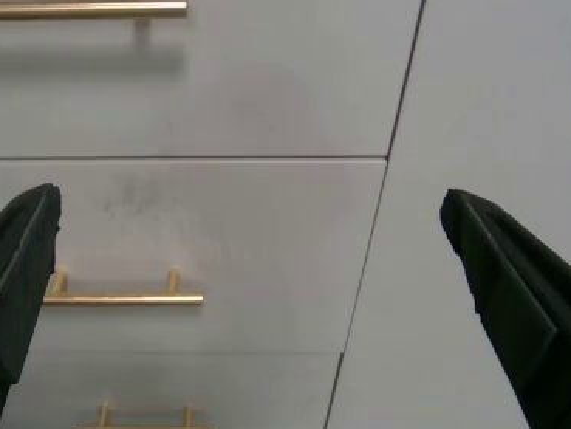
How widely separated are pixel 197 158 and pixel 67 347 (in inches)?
11.22

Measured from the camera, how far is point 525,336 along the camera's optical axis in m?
0.10

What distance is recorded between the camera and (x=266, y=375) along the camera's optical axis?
0.56 metres

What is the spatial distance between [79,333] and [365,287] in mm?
285

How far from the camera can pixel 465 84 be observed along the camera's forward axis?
34.2cm

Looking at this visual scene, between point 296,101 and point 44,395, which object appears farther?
point 44,395

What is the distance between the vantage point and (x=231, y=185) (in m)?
0.38

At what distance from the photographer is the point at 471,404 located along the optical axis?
2.122 ft

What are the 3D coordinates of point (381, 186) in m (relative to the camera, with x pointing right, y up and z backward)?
(0.070, 0.021, -0.396)

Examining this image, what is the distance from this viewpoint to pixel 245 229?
0.41 metres

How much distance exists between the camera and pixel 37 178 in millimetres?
346

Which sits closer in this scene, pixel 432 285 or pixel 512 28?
pixel 512 28

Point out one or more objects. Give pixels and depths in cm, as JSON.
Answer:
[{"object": "pale drawer fronts", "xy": [112, 107], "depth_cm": 31.7}]

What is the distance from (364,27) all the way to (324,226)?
16.4cm

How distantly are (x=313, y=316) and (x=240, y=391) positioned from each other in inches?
6.20

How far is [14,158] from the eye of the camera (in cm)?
33.9

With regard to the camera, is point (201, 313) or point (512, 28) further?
point (201, 313)

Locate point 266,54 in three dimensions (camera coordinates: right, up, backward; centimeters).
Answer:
(-1.3, 9.8, -31.0)
